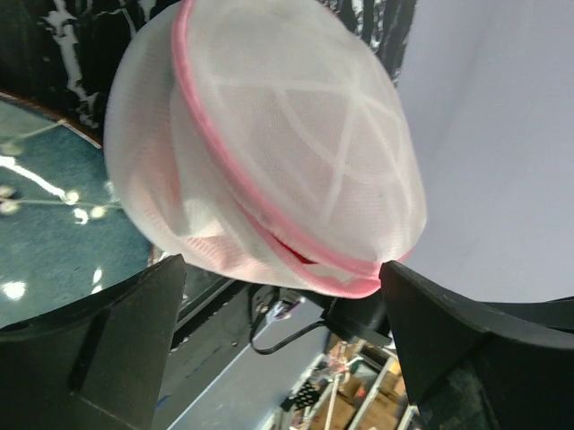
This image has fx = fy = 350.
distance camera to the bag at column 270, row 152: 5.4 in
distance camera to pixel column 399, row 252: 6.5 in
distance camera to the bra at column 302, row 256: 5.7 in
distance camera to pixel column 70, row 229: 7.4 in
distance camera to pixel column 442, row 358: 3.5 in
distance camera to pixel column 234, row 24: 5.8 in
